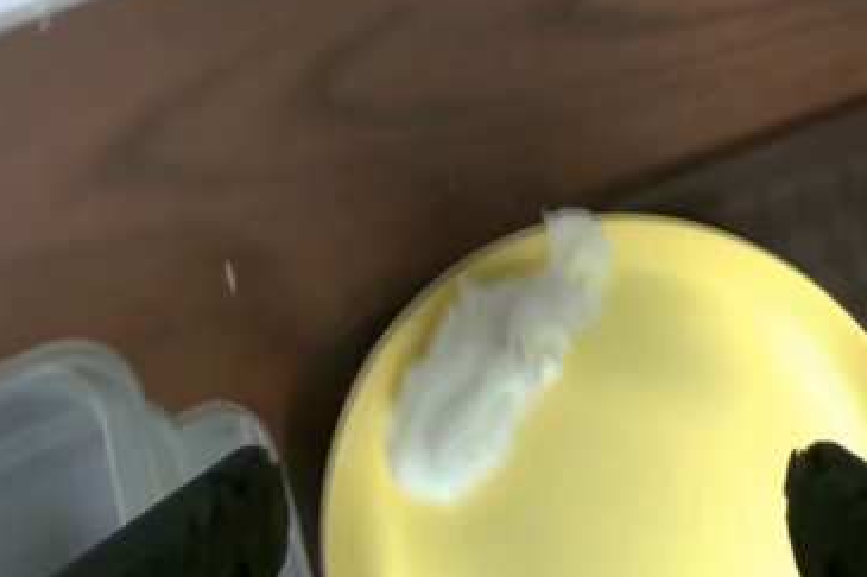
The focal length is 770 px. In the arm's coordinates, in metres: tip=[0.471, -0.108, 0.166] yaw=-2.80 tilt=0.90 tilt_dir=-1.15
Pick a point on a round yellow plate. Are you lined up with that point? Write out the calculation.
Round yellow plate: pixel (616, 542)
Spot straight below the gripper: (576, 537)
Gap right in the image ≈ 0.013 m
Gap up in the image ≈ -0.002 m
Image right, in the arm's axes = (cos(yaw), sin(yaw)) = (cos(-2.80), sin(-2.80)) = (-0.942, -0.335)
Image up, in the arm's axes = (-sin(yaw), cos(yaw)) = (0.335, -0.942)
Move = gap right * image right + gap up * image up = 0.013 * (-0.942, -0.335) + (-0.002) * (0.335, -0.942) = (-0.013, -0.002) m
New position = tip + move = (0.471, -0.108) + (-0.013, -0.002) = (0.458, -0.110) m
Distance to move = sqrt((-0.013)^2 + (-0.002)^2) = 0.013 m
Lined up (within 0.02 m)? 0.013 < 0.02, so yes
